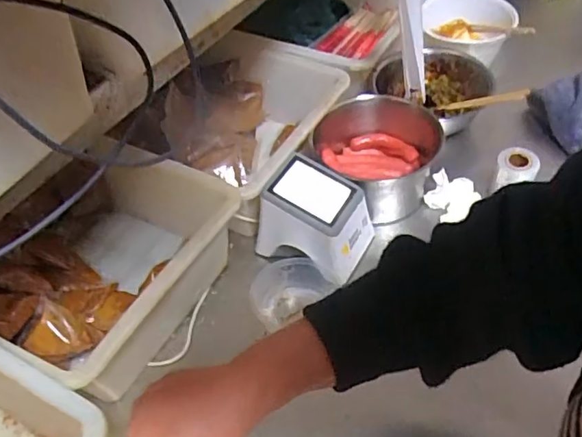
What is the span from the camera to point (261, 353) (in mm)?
355

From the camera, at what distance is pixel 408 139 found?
783mm

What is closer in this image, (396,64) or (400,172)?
(400,172)

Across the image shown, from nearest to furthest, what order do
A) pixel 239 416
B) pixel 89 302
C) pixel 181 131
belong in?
1. pixel 239 416
2. pixel 89 302
3. pixel 181 131

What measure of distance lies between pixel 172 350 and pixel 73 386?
0.149m

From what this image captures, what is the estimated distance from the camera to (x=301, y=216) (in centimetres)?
61.2

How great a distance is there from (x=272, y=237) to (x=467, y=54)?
0.477 meters

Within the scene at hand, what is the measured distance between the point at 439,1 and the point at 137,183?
625 mm

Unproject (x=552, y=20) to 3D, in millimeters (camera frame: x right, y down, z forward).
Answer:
(547, -410, 1122)

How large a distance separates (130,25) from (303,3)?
531mm

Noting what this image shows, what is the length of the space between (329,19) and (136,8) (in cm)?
61.3

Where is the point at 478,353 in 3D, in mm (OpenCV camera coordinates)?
(146, 105, 400)

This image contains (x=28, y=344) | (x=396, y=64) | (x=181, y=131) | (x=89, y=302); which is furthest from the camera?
(x=396, y=64)

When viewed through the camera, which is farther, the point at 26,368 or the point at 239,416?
the point at 26,368

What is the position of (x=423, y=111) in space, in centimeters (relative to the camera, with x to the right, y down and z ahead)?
(19.4, -15.2, 77.9)

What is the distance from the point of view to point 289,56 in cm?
82.0

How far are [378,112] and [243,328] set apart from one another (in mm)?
366

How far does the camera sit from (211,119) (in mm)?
809

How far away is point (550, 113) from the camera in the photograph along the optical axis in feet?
2.615

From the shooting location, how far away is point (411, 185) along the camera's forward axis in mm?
694

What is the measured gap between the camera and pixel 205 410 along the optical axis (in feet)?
1.121

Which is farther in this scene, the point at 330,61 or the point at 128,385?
the point at 330,61

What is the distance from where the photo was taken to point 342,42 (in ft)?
3.073
